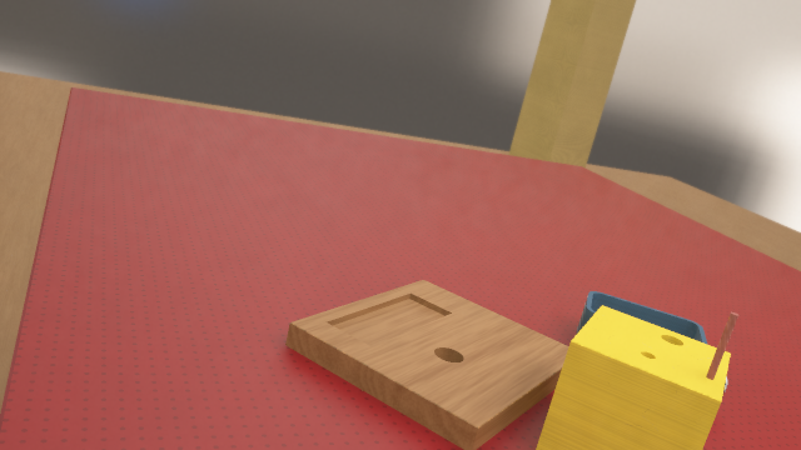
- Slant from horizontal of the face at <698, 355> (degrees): 0
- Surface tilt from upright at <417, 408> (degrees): 0
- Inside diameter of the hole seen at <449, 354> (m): 0.021
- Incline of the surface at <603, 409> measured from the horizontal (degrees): 90
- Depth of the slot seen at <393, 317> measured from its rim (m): 0.005
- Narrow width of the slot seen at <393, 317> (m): 0.040
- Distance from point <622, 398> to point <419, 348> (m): 0.142
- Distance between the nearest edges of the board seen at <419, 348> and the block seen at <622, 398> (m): 0.014
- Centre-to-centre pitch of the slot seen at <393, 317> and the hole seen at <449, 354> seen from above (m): 0.058
